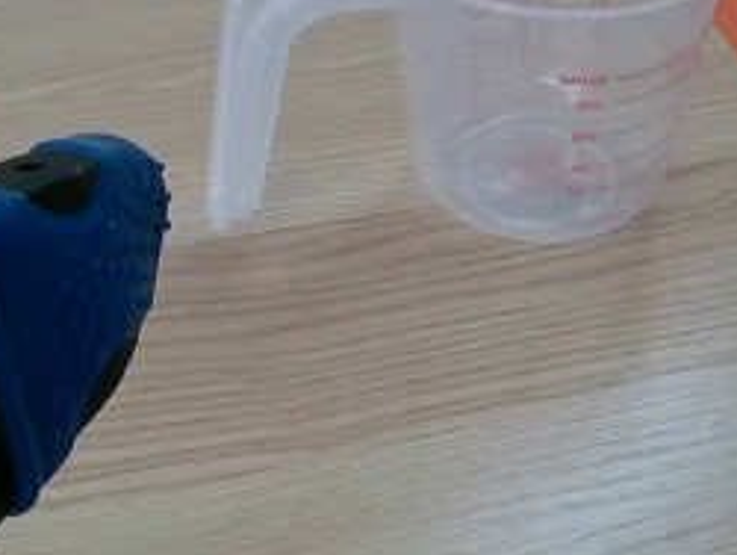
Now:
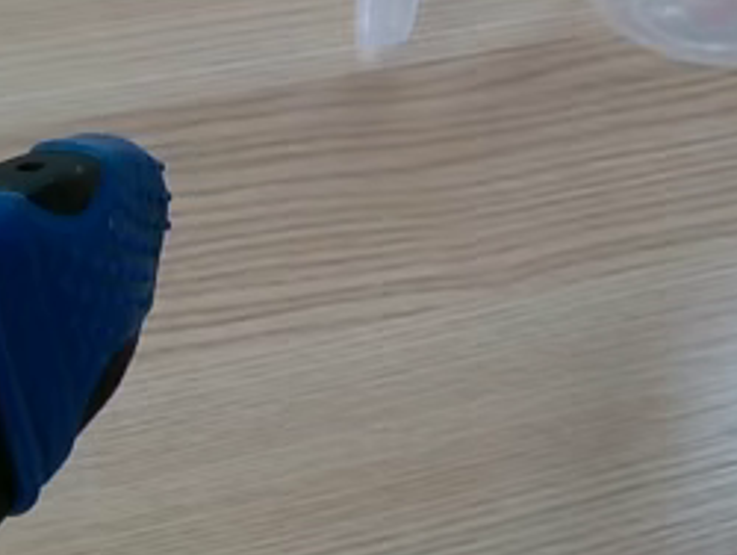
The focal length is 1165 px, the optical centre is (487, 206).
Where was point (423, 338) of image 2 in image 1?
[253, 497]
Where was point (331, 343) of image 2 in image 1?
[170, 502]
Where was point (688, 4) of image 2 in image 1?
[504, 189]
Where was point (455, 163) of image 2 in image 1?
[293, 330]
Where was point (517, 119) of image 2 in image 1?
[351, 288]
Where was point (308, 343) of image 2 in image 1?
[148, 502]
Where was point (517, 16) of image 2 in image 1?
[358, 187]
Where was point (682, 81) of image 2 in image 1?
[501, 253]
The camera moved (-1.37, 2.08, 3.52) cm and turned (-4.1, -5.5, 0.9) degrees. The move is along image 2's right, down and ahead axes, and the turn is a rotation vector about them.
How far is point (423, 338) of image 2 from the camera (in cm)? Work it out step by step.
Match in image 1: (253, 497)
Lens distortion: small
Corrected for the turn = (253, 497) rotated by (4.1, 5.5, -0.9) degrees = (374, 409)
Disparity in y = 409 - 338 = 71 px
Pixels from centre = 409 - 206 = 203 px
Depth = (focal length * move down - pixels from centre * move ahead) / disparity = (1165 * 2.08 - 203 * 3.52) / 71 = (2423.2 - 714.56) / 71 = 1708.64 / 71 = 24.1 cm
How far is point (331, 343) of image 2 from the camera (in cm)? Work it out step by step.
Match in image 1: (170, 502)
Lens distortion: small
Corrected for the turn = (170, 502) rotated by (4.1, 5.5, -0.9) degrees = (295, 413)
Disparity in y = 413 - 343 = 70 px
Pixels from centre = 413 - 206 = 207 px
Depth = (focal length * move down - pixels from centre * move ahead) / disparity = (1165 * 2.08 - 207 * 3.52) / 70 = (2423.2 - 728.64) / 70 = 1694.56 / 70 = 24.2 cm
